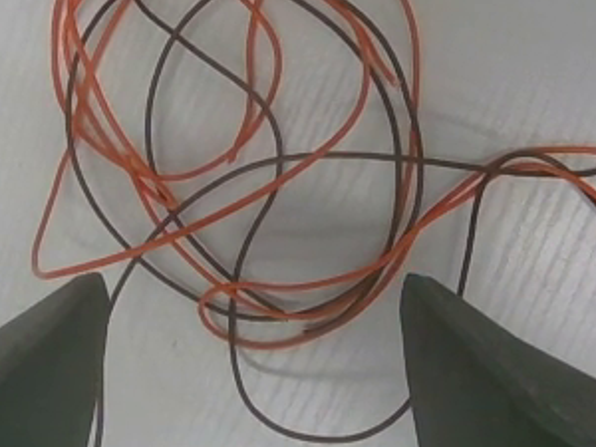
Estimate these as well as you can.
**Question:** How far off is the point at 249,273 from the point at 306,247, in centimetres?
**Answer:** 2.0 cm

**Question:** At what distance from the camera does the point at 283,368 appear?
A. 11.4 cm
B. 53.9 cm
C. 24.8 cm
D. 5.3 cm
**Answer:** C. 24.8 cm

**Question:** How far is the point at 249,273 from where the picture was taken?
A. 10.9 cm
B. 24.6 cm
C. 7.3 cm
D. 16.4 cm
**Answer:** B. 24.6 cm

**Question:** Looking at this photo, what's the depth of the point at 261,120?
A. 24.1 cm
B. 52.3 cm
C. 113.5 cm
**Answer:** A. 24.1 cm

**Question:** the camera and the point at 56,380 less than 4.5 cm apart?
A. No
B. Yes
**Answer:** A. No

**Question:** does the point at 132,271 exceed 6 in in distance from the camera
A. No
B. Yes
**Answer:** B. Yes

